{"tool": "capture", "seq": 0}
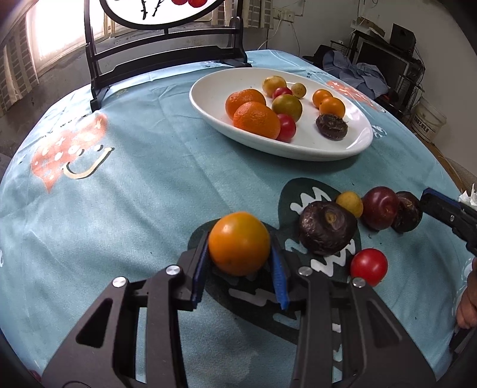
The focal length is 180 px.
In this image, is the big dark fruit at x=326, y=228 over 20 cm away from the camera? no
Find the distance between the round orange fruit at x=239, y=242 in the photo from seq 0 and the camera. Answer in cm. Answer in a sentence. Looking through the camera, the round orange fruit at x=239, y=242 in the photo from seq 0 is about 9.7 cm away.
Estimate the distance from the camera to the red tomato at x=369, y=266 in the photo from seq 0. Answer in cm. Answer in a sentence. Relative to the camera, the red tomato at x=369, y=266 in the photo from seq 0 sits at a depth of 9.5 cm.
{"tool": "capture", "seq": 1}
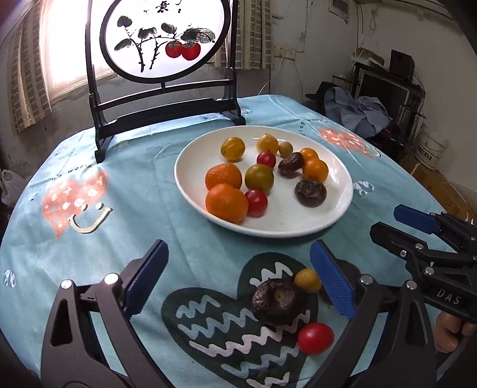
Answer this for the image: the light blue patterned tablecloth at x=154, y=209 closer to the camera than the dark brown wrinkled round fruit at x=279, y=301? no
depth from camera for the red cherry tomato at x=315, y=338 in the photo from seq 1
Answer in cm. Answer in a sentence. Along the camera's viewing axis, the red cherry tomato at x=315, y=338 in the photo from seq 1 is 9.6 cm out.
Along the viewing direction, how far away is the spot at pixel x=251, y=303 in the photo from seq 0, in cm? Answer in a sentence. Measured from the camera, the spot at pixel x=251, y=303 in the photo from seq 0 is 10.1 cm away.
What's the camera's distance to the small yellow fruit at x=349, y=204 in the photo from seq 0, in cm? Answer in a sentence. In camera coordinates, the small yellow fruit at x=349, y=204 in the photo from seq 0 has a depth of 13.2 cm.
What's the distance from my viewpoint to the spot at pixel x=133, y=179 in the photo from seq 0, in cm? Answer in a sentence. The spot at pixel x=133, y=179 in the photo from seq 0 sits 15.4 cm from the camera.
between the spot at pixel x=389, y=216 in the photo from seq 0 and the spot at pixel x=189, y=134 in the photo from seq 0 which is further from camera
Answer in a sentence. Of the spot at pixel x=389, y=216 in the photo from seq 0 and the spot at pixel x=189, y=134 in the photo from seq 0, the more remote from the camera is the spot at pixel x=189, y=134 in the photo from seq 0.
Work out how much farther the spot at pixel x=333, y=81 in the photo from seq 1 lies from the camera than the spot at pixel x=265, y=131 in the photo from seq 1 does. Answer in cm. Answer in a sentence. Compared with the spot at pixel x=265, y=131 in the photo from seq 1, the spot at pixel x=333, y=81 in the photo from seq 1 is farther from the lens by 78.9 cm.
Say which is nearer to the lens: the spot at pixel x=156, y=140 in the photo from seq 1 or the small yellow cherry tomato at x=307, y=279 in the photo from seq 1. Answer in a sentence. In the comparison between the spot at pixel x=156, y=140 in the photo from seq 1 and the small yellow cherry tomato at x=307, y=279 in the photo from seq 1, the closer to the camera is the small yellow cherry tomato at x=307, y=279 in the photo from seq 1.
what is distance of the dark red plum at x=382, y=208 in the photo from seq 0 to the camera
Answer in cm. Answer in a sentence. The camera depth at the dark red plum at x=382, y=208 in the photo from seq 0 is 11.8 cm.
